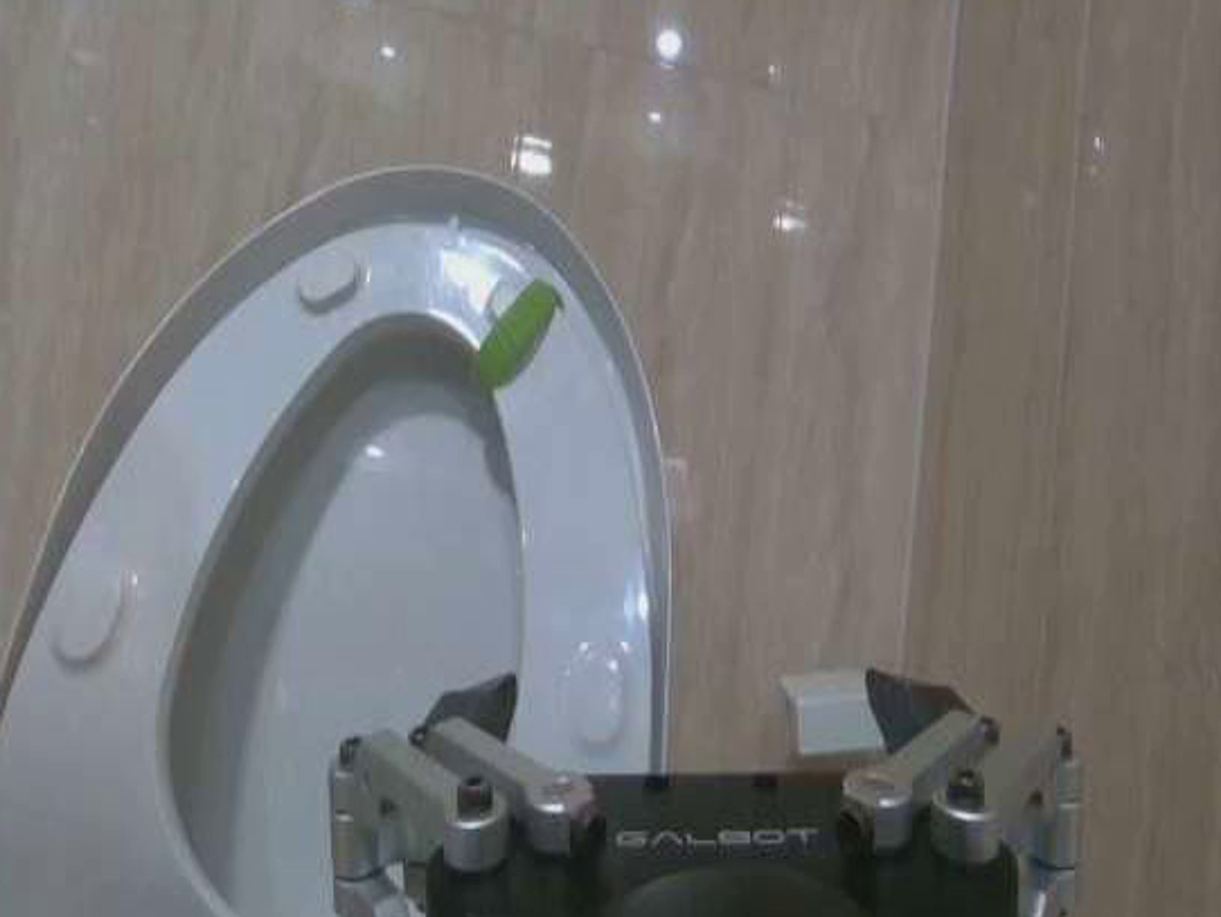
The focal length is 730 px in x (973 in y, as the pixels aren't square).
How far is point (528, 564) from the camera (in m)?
0.459
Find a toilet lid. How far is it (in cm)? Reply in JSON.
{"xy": [312, 535], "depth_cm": 50.6}
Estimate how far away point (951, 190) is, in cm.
83.9
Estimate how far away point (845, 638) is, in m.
0.765
